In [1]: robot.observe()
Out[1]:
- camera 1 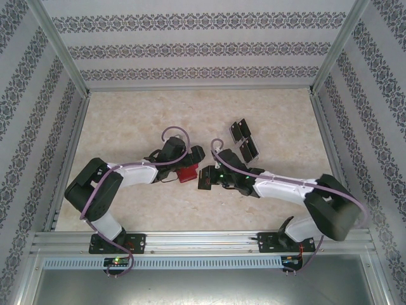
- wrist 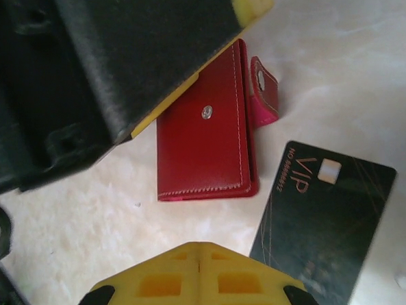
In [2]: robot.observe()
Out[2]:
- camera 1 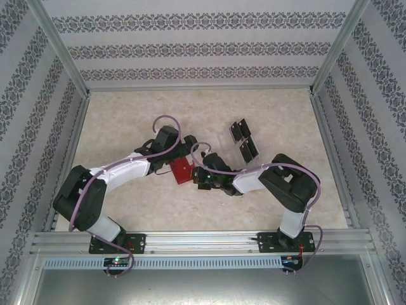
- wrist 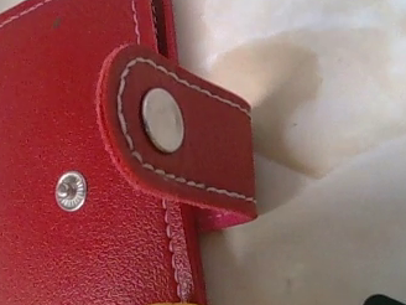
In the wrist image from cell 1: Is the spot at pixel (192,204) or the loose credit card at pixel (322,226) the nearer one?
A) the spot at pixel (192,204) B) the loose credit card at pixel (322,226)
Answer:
B
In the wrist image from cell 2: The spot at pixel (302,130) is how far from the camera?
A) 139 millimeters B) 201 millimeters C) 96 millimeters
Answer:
C
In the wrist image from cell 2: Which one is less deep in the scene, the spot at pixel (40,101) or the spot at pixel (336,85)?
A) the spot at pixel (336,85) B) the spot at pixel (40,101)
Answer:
A
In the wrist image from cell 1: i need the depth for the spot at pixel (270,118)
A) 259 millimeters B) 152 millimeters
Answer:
B
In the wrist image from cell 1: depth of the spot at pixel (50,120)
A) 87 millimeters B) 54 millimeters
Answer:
B
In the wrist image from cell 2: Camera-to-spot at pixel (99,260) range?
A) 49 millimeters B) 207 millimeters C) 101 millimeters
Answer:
C
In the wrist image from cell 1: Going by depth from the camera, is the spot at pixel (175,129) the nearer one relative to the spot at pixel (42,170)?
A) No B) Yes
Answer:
A
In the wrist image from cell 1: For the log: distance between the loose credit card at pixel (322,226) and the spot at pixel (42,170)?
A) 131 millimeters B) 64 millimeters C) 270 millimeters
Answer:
A
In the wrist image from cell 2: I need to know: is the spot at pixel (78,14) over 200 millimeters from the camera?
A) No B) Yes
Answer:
A
